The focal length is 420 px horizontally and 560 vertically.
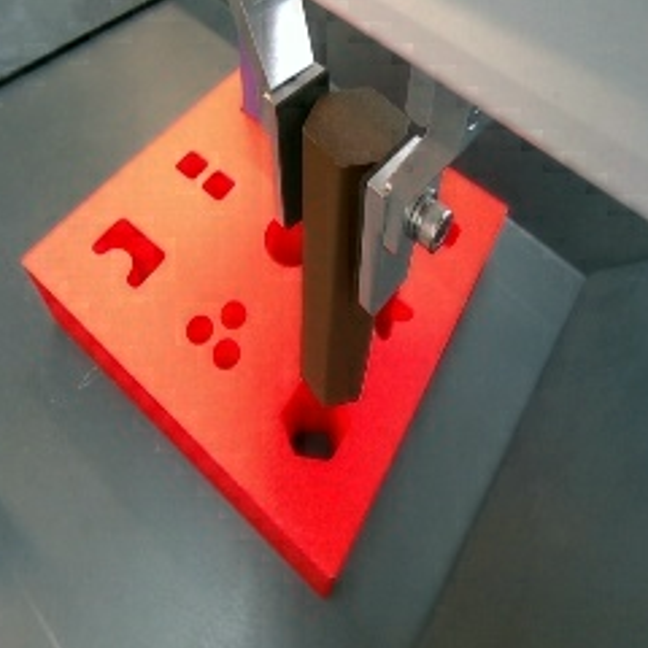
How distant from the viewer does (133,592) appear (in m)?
0.23

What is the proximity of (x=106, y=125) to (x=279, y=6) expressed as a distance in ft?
1.06

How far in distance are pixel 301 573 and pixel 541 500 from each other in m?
0.14

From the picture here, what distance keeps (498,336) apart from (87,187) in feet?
1.12

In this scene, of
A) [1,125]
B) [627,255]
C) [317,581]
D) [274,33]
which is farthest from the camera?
[1,125]

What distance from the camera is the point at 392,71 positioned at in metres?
0.38

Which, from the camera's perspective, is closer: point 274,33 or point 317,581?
point 274,33

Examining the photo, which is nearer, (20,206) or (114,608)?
(114,608)

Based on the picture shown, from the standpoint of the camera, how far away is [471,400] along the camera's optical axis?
29.3 centimetres

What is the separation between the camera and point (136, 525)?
0.24m

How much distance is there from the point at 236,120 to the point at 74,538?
9.28 inches

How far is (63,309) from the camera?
246 millimetres

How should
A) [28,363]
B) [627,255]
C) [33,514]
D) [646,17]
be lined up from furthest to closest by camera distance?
1. [627,255]
2. [28,363]
3. [33,514]
4. [646,17]

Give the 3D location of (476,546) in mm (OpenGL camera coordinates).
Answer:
(87, -95, -240)

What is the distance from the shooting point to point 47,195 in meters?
0.34

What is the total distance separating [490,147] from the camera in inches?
14.28

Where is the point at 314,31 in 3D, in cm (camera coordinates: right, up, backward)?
(-0.9, 21.6, -41.2)

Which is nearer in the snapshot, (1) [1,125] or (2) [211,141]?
(2) [211,141]

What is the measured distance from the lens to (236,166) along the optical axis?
29.8 centimetres

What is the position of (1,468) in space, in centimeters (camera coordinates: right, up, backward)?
(-19.2, -6.5, -24.6)

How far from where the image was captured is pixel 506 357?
31.0 cm

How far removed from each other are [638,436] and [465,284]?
0.363 ft
